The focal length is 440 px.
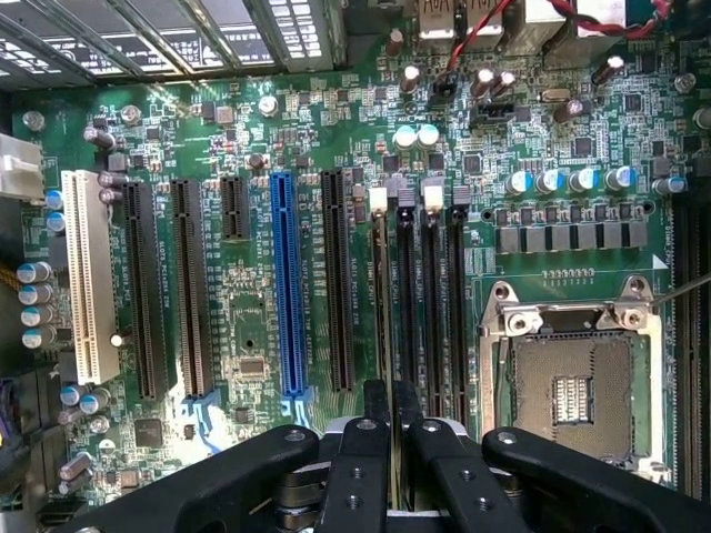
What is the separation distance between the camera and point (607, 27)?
0.488 ft

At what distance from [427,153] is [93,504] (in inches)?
8.40

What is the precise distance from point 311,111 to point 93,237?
103mm

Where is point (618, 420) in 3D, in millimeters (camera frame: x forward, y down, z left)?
(184, 63, -112)

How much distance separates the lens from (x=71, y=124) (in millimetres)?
185

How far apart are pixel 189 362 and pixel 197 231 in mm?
55

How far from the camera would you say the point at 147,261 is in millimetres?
181

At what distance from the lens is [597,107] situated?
0.179m

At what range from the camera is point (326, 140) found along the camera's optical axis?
183mm

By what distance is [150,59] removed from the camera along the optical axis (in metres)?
0.168

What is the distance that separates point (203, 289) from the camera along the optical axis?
18.7 centimetres

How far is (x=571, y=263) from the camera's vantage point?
18.2cm

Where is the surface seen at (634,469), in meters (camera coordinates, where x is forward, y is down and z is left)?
(0.184, 0.084, -0.119)

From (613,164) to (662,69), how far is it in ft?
0.143

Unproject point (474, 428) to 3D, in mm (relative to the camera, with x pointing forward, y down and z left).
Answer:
(186, 67, -51)

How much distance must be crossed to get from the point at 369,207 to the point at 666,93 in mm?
131

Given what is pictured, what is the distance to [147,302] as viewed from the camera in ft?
0.592

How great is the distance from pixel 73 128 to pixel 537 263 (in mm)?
205
